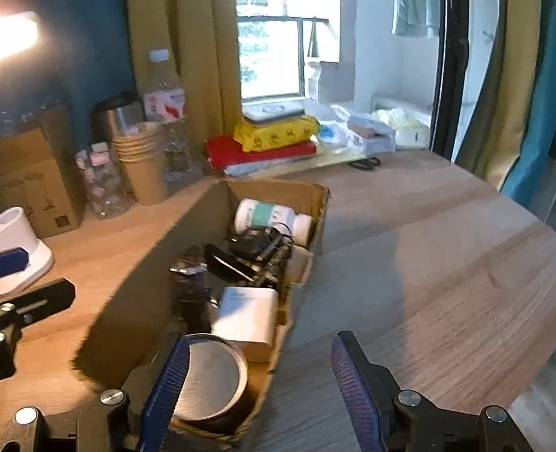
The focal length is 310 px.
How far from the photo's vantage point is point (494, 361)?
21.1cm

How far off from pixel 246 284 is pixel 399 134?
47.4 centimetres

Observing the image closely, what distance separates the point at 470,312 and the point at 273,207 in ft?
0.766

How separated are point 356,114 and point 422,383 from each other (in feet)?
1.610

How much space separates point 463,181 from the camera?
0.487m

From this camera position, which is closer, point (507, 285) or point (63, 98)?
point (507, 285)

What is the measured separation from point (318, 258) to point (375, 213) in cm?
12.4

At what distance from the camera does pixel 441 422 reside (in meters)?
0.060

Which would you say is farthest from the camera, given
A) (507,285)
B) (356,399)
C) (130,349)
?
(507,285)

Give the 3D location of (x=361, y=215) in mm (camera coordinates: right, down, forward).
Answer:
(111, -15, 404)

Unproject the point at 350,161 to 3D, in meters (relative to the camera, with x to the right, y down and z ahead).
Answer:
(0.128, -0.116, 0.536)

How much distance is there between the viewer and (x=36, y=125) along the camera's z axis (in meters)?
0.295

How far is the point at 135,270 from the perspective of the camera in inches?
8.83

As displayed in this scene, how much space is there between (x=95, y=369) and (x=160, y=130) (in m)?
0.337

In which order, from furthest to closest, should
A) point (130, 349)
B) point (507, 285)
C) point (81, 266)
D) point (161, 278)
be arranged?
point (81, 266) → point (507, 285) → point (161, 278) → point (130, 349)

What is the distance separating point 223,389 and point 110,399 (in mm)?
93

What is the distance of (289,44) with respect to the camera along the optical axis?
82.97 inches

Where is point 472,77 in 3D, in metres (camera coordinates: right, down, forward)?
(0.738, -0.577, 0.917)

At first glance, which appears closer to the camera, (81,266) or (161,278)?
(161,278)

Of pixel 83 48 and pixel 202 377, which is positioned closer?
pixel 202 377

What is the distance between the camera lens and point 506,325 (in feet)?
0.786

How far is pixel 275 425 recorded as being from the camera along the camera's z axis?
187mm

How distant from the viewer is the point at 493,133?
872mm
